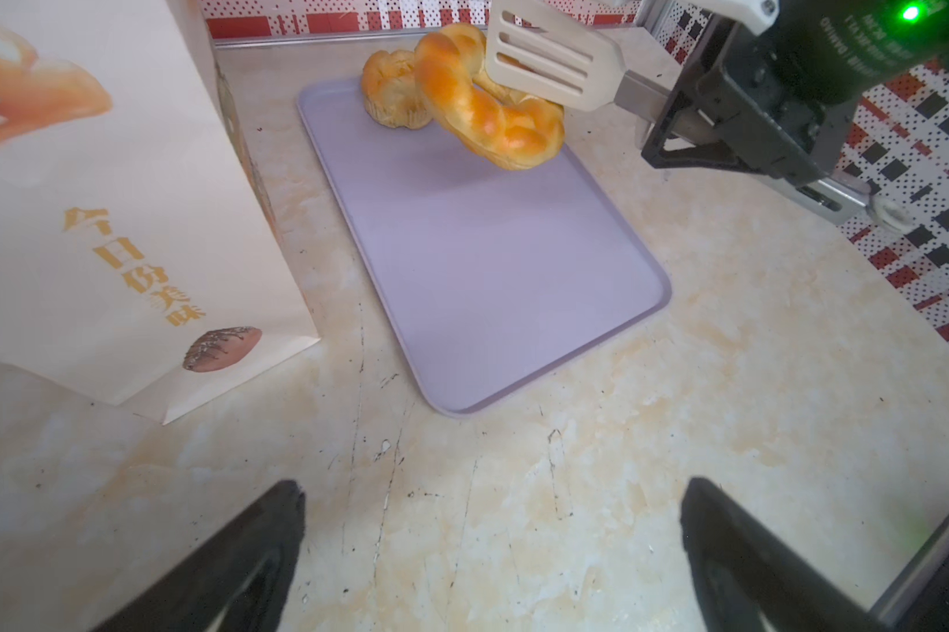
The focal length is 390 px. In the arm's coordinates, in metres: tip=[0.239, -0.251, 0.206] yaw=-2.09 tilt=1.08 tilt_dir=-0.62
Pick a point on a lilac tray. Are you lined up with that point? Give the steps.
Lilac tray: at (500, 251)
Going straight down, the gripper lands at: (431, 546)
Error right in the image ≈ 0.048 m
Error up in the image ≈ 0.226 m
Image right, in the arm's axes = (cos(yaw), sin(yaw)) = (cos(-2.09), sin(-2.09)) = (-0.496, -0.868)
Image up, in the arm's axes = (-sin(yaw), cos(yaw)) = (0.868, -0.496)
Move = error right * image right + error up * image up = 0.048 * (-0.496, -0.868) + 0.226 * (0.868, -0.496) = (0.172, -0.154) m
Target = tip + move = (0.239, -0.251) + (0.172, -0.154) = (0.411, -0.405) m
Distance to move = sqrt(0.172^2 + (-0.154)^2) = 0.231 m
Lined up (within 0.02 m)? 0.231 >= 0.02, so no
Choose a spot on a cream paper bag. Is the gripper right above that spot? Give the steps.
Cream paper bag: at (80, 179)
Going straight down, the gripper lands at: (431, 546)
Error right in the image ≈ -0.137 m
Error up in the image ≈ 0.091 m
Image right, in the arm's axes = (cos(yaw), sin(yaw)) = (cos(-2.09), sin(-2.09)) = (-0.496, -0.868)
Image up, in the arm's axes = (-sin(yaw), cos(yaw)) = (0.868, -0.496)
Move = error right * image right + error up * image up = -0.137 * (-0.496, -0.868) + 0.091 * (0.868, -0.496) = (0.147, 0.074) m
Target = tip + move = (0.239, -0.251) + (0.147, 0.074) = (0.386, -0.177) m
Distance to move = sqrt(0.147^2 + 0.074^2) = 0.165 m
Lined up (within 0.02 m)? 0.165 >= 0.02, so no
